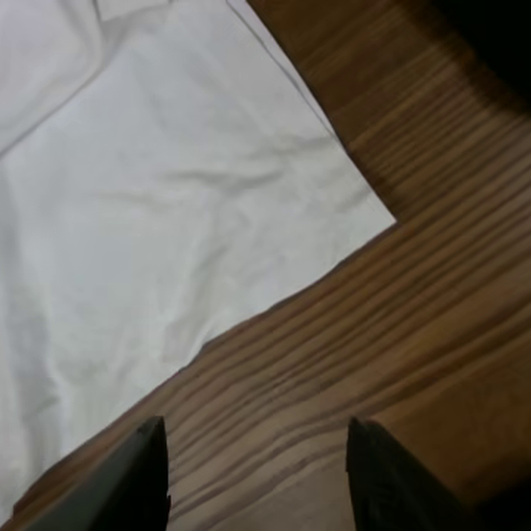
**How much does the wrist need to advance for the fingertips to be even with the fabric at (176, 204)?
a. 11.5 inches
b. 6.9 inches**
b

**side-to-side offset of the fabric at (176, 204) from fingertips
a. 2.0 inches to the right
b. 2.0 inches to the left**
b

